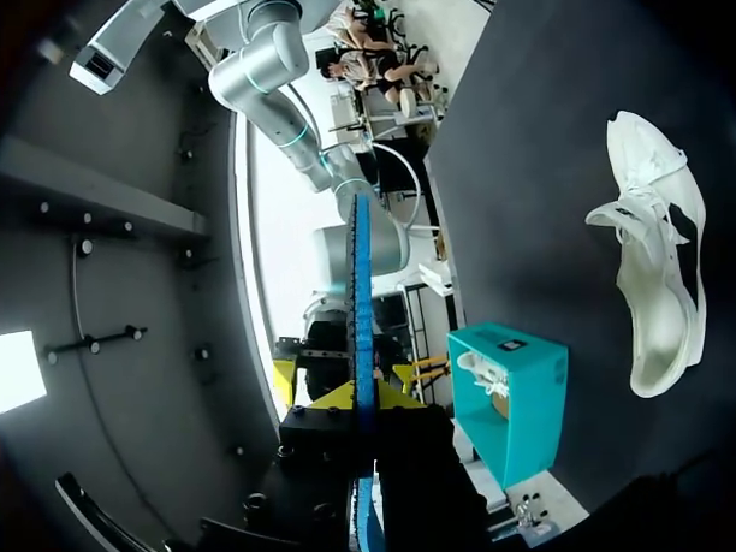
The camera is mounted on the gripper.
For this photo, is pixel (515,150) or pixel (274,197) closer to the camera? Tell me briefly.
That's pixel (515,150).
What's the distance from my viewpoint to pixel (398,296)? No need to be exact. Tell me briefly.
Roughly 9 ft.
Okay, pixel (179,344) versus pixel (267,159): which one's closer to the camera? Tell me briefly.
Pixel (179,344).
